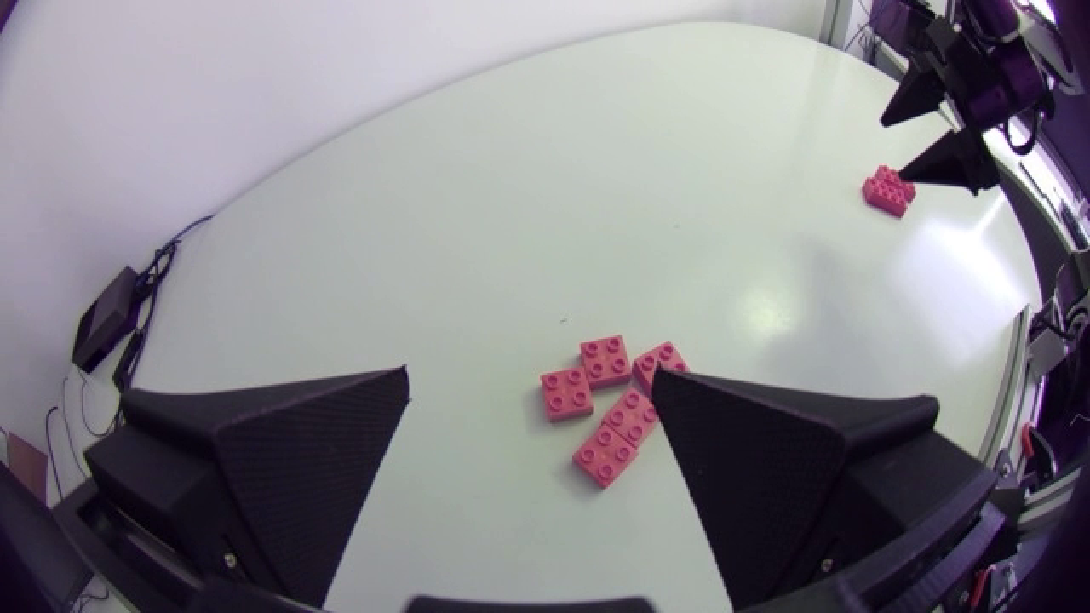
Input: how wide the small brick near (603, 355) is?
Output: 3.0 centimetres
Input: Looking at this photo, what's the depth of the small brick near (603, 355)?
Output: 26.7 centimetres
